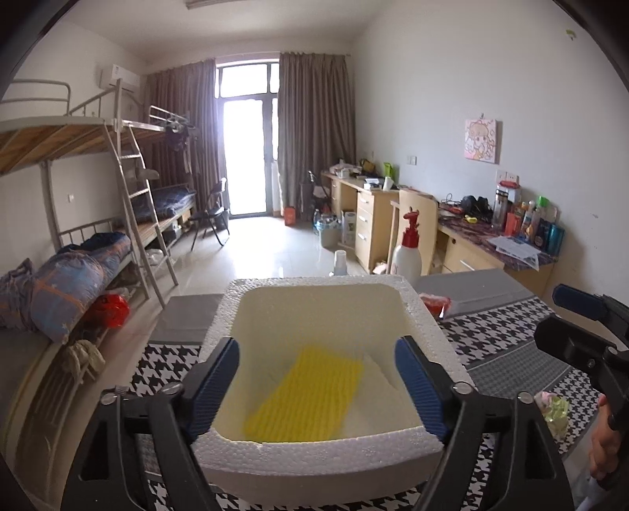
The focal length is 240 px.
What's the depth of the surface at (376, 364) in this frame?
0.228 metres
Order the surface at (385, 454) and the surface at (127, 325) by distance to the camera: which is closest?
the surface at (385, 454)
Please tell me the depth of the surface at (345, 190) as seen from the camera.
2.504 metres
